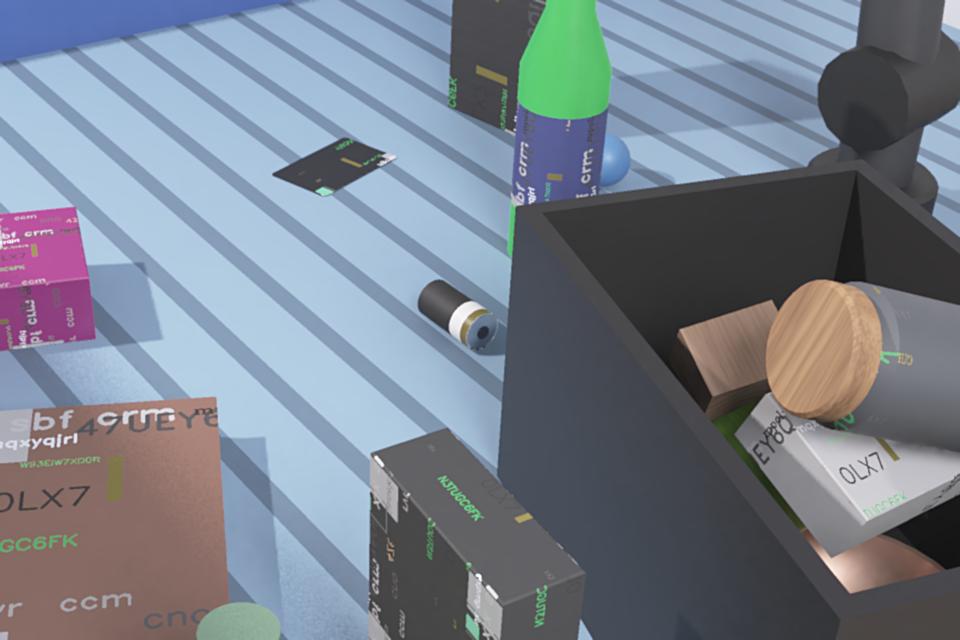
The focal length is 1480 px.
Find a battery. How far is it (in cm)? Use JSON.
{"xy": [457, 314], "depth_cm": 91.6}
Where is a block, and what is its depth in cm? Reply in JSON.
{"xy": [725, 359], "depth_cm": 68.4}
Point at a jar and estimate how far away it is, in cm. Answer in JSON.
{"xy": [869, 362], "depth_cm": 58.4}
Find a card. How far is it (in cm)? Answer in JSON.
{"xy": [334, 166], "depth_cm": 112.3}
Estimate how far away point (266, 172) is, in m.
1.111
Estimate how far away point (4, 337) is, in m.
0.893
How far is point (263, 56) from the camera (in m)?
1.295
